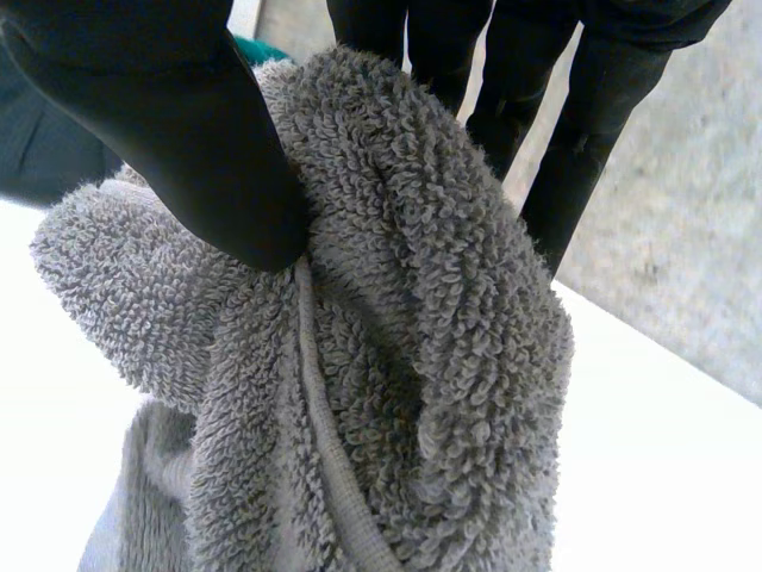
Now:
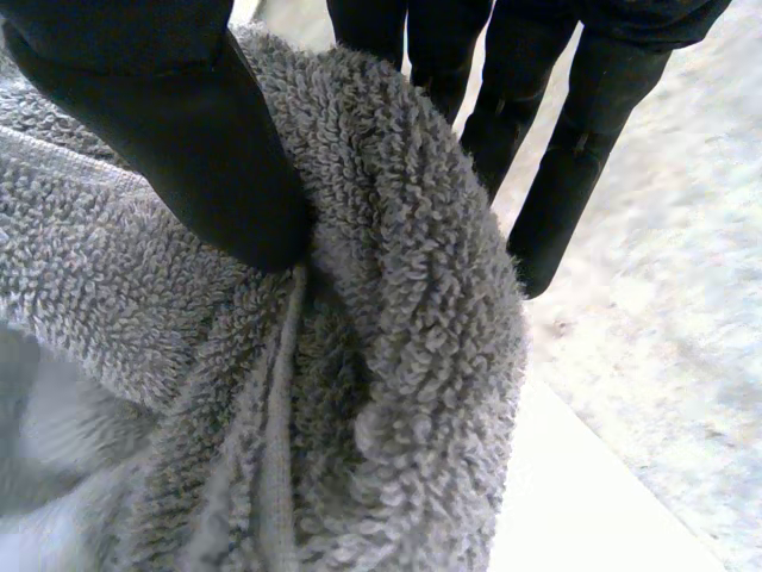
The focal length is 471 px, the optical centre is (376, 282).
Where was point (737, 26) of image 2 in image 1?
out of view
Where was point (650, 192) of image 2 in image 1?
[731, 102]
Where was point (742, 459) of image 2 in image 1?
out of view
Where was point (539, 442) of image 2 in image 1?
[663, 399]
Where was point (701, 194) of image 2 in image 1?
out of view
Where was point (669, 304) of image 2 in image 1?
out of view
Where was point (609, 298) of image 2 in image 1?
[703, 229]
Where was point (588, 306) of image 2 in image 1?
[681, 243]
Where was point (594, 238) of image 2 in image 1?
[673, 168]
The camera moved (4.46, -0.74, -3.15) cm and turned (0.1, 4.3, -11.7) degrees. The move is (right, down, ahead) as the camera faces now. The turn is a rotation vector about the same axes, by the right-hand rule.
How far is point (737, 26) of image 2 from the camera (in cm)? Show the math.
In image 1: out of view, so can't triangulate
Estimated depth ~ 48.8 cm
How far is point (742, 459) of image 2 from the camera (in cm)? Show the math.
In image 1: out of view, so can't triangulate
Estimated depth ~ 52.2 cm
